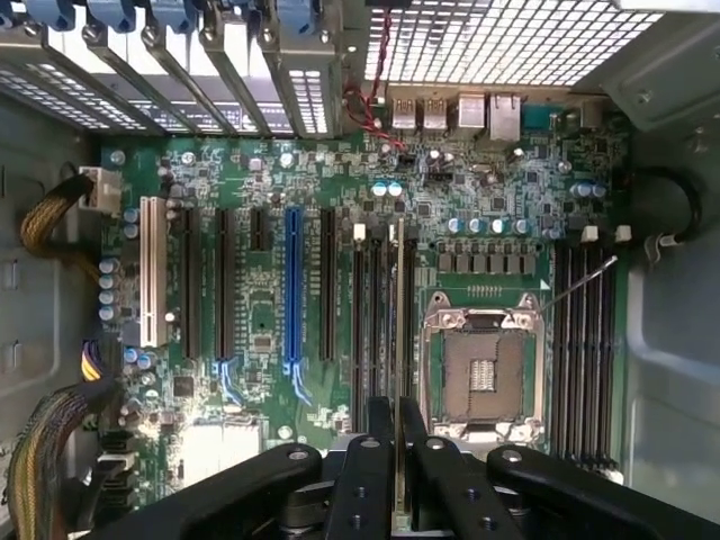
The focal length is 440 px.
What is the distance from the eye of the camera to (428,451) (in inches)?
4.10

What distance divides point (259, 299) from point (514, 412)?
0.172m

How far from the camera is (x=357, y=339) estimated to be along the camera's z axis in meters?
0.268

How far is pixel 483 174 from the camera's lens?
0.270 metres

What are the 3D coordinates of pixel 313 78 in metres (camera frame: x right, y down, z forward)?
(-0.019, -0.080, 0.179)

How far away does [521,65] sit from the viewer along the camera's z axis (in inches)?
8.21

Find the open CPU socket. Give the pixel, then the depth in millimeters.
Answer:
[484, 371], 273 millimeters

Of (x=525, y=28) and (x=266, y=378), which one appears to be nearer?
(x=525, y=28)

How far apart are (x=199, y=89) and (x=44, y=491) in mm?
186

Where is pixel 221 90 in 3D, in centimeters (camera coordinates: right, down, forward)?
(-6.2, -8.2, 19.6)

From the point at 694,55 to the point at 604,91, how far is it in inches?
2.89

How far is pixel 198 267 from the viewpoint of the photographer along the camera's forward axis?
0.263m

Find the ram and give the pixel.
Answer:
(398, 316)

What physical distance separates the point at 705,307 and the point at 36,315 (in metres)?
0.336

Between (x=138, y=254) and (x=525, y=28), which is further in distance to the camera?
(x=138, y=254)

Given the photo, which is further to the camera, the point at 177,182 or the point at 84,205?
the point at 177,182

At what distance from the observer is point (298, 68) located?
170 millimetres

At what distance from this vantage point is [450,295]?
0.272 meters

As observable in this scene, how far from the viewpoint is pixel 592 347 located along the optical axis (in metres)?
0.271
